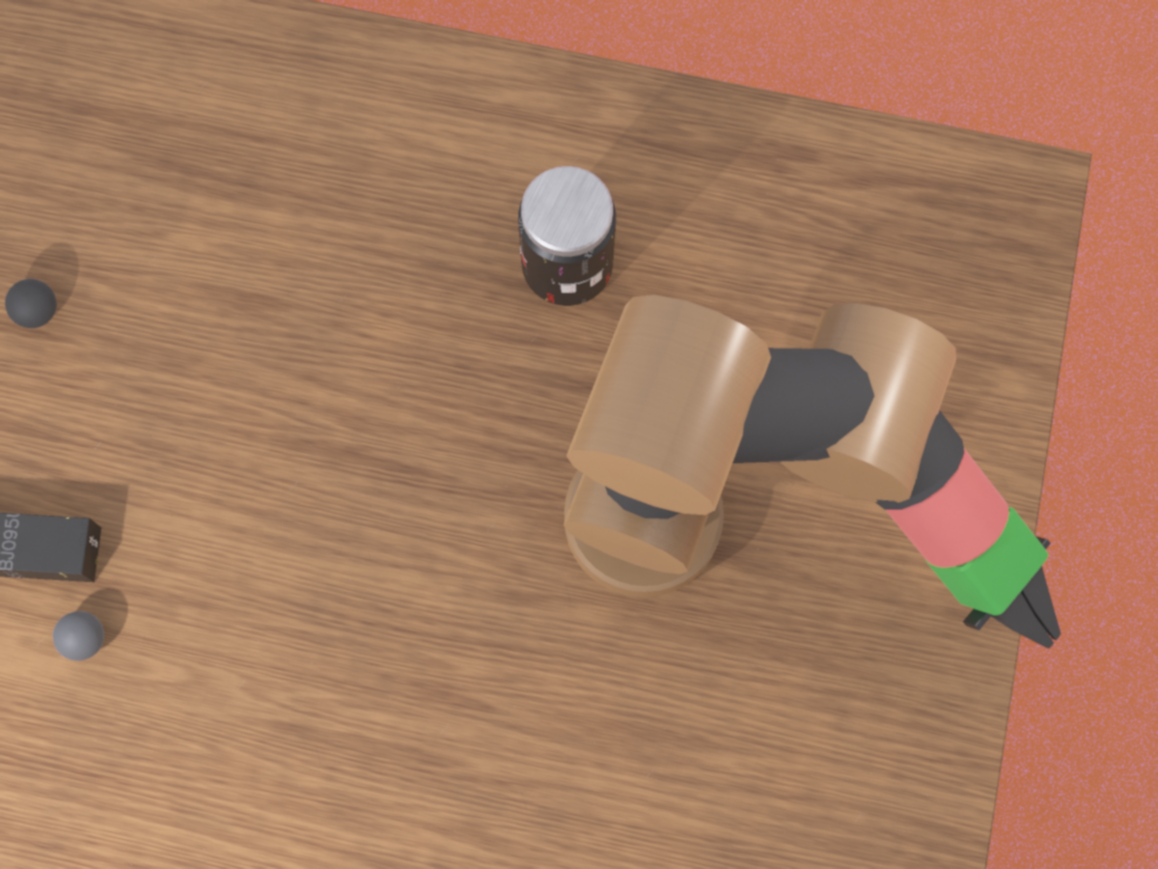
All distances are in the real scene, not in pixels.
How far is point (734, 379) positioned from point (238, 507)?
551 millimetres

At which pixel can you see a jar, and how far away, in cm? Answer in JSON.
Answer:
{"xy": [566, 236], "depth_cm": 140.1}

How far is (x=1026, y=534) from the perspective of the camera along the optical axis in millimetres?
1286

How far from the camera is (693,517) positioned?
4.287 ft

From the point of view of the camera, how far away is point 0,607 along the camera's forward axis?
145.4 centimetres

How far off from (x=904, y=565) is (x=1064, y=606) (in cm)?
100.0

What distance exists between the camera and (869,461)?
3.872ft

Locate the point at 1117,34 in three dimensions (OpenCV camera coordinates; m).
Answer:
(0.805, -0.597, 2.602)

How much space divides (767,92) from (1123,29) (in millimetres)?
1246

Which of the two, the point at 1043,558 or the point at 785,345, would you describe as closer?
the point at 1043,558

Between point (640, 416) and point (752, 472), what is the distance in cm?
42.8

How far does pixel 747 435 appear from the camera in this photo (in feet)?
3.698

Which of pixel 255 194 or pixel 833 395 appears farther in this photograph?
pixel 255 194

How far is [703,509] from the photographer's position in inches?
44.08

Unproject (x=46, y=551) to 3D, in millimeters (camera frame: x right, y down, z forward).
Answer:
(-436, 96, 1426)

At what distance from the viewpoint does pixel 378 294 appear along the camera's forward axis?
152.7cm

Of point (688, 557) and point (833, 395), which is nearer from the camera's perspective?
point (833, 395)

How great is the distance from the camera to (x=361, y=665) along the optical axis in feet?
4.736
